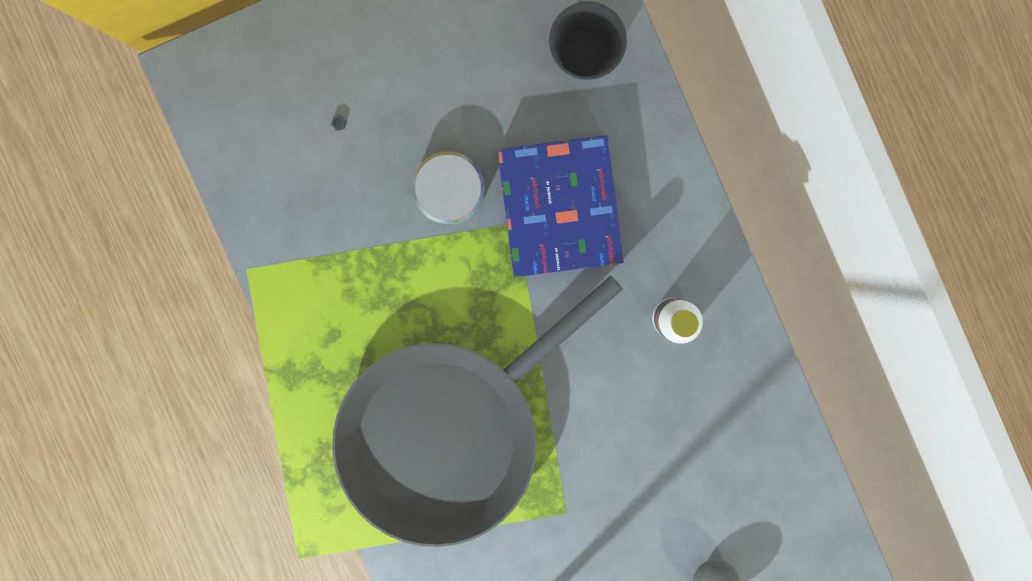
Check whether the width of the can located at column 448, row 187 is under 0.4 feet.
Yes.
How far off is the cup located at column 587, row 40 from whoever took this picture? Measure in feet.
5.3
